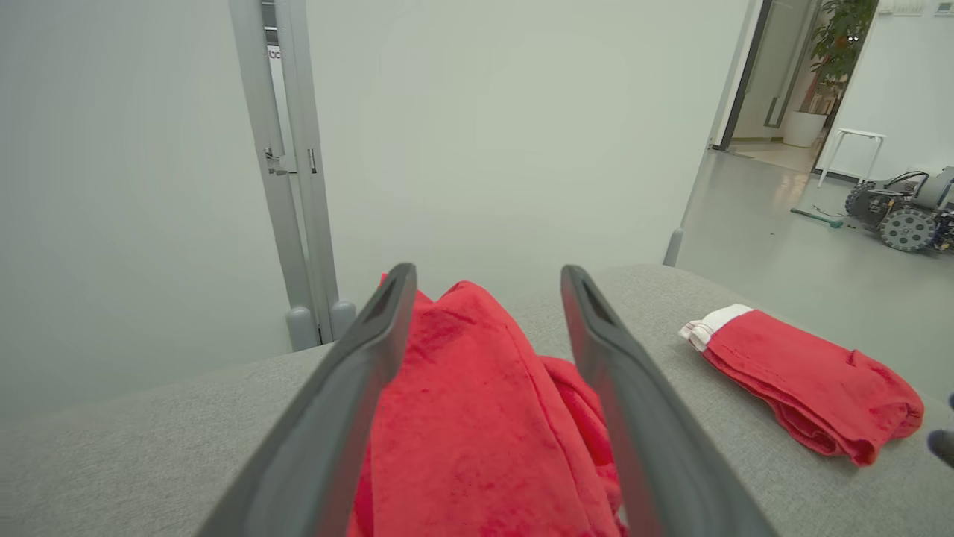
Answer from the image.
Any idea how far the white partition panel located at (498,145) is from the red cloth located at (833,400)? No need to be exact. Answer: approx. 55 cm
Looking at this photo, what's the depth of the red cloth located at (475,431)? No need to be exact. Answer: approx. 16 cm
